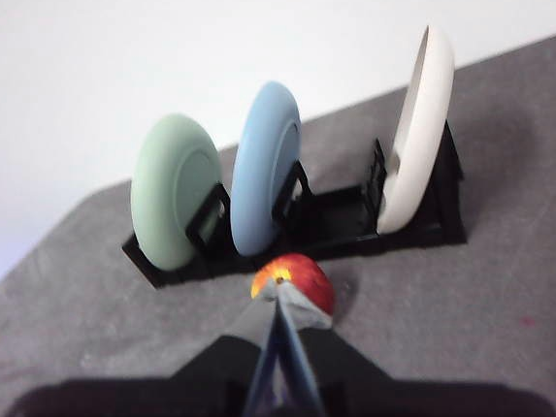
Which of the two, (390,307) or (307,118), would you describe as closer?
(390,307)

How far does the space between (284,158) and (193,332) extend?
216mm

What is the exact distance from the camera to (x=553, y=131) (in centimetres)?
47.3

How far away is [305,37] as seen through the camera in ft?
2.426

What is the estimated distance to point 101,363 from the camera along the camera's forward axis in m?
0.517

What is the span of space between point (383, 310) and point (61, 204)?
1.000 m

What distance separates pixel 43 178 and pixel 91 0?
49.5cm

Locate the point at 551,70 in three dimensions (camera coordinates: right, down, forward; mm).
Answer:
(356, -180, 571)

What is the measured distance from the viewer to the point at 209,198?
0.556 m

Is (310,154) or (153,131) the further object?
(310,154)

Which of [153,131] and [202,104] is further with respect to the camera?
[202,104]

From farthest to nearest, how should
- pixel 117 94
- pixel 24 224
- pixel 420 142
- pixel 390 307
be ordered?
pixel 24 224
pixel 117 94
pixel 390 307
pixel 420 142

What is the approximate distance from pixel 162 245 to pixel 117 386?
44.5cm

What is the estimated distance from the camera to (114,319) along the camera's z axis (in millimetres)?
581

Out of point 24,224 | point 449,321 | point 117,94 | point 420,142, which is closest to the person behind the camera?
point 420,142

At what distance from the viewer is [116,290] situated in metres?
0.643

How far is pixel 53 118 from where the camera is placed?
0.987m

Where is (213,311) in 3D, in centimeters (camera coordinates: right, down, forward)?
(-7.2, 11.7, 49.5)

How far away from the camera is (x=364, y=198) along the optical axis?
0.523 m

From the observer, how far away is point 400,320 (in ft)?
1.213

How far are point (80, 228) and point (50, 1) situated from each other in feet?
1.452

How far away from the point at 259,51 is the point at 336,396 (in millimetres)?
775

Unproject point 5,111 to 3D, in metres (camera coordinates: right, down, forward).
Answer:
(-0.621, -0.222, 1.002)
